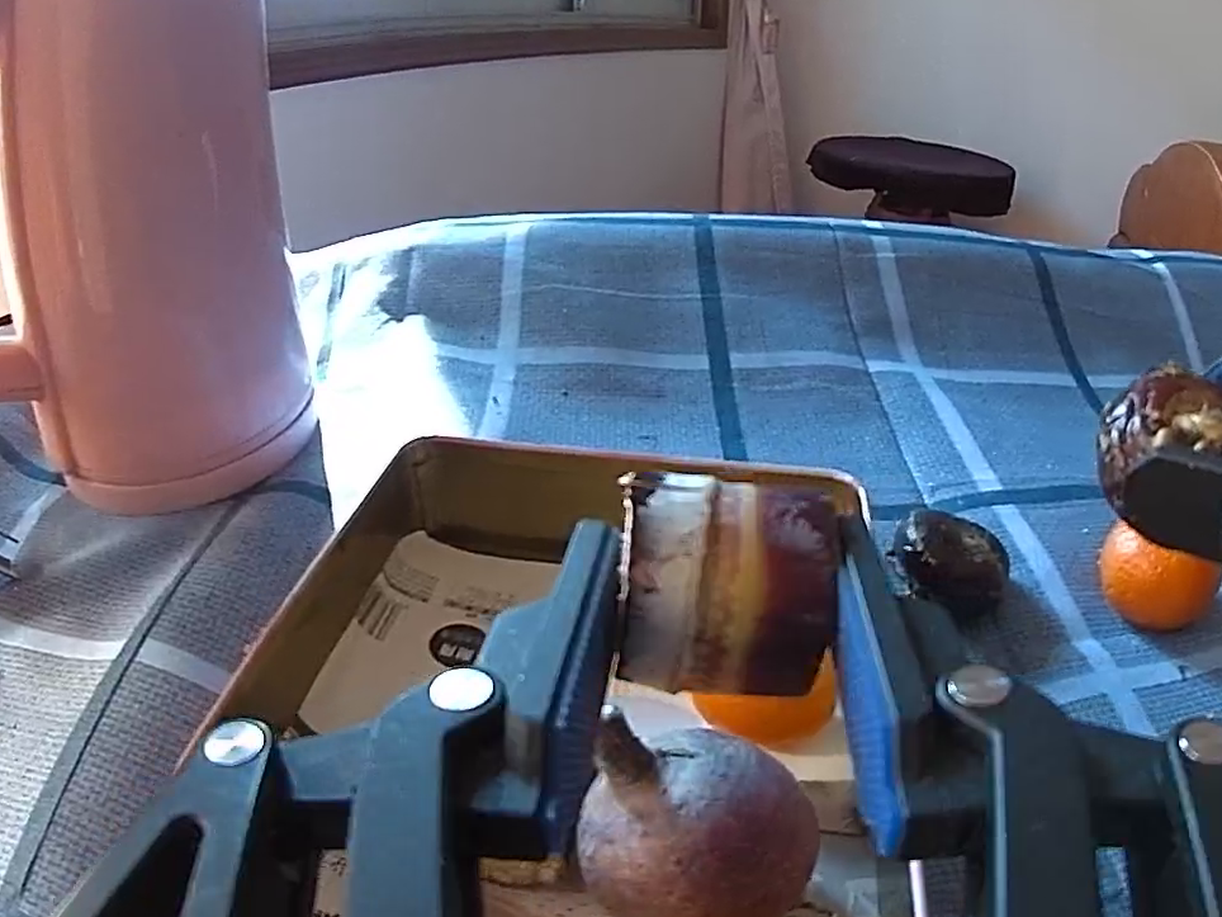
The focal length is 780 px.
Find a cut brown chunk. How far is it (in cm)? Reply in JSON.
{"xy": [725, 582], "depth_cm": 10.2}
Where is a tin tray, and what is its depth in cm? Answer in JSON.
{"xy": [389, 532], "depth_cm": 22.8}
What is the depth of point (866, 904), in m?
0.14
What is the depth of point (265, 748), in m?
0.06
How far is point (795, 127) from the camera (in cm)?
263.0
